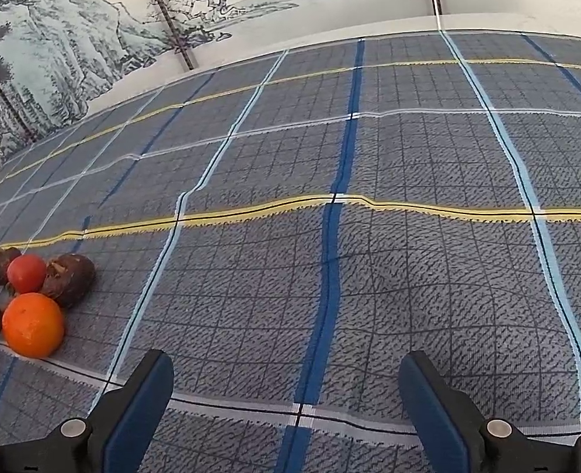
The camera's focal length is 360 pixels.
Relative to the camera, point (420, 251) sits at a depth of 6.0 inches.
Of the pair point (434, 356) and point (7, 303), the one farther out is point (7, 303).
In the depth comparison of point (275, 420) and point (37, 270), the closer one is point (275, 420).
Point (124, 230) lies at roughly 9.6 inches from the camera.
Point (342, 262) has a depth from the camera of 6.4 inches.
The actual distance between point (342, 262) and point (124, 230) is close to 6.5 inches.
